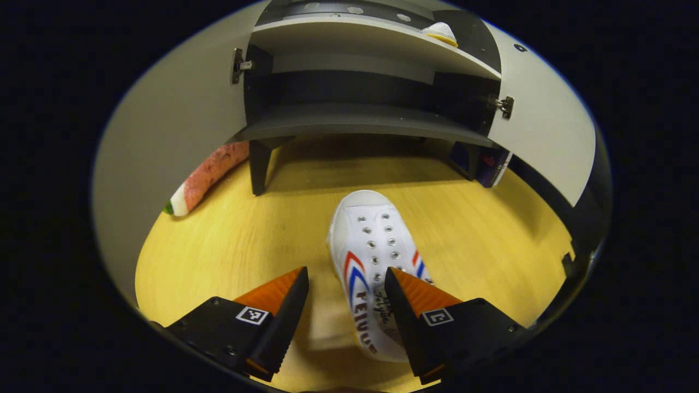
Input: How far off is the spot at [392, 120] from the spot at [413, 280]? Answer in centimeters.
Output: 24.4
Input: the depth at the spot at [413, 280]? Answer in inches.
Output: 4.7
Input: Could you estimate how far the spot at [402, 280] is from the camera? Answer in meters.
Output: 0.122
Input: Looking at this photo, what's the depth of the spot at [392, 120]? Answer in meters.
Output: 0.239
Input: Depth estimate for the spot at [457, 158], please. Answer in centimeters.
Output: 38.7
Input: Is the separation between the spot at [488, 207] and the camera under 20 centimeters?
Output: no
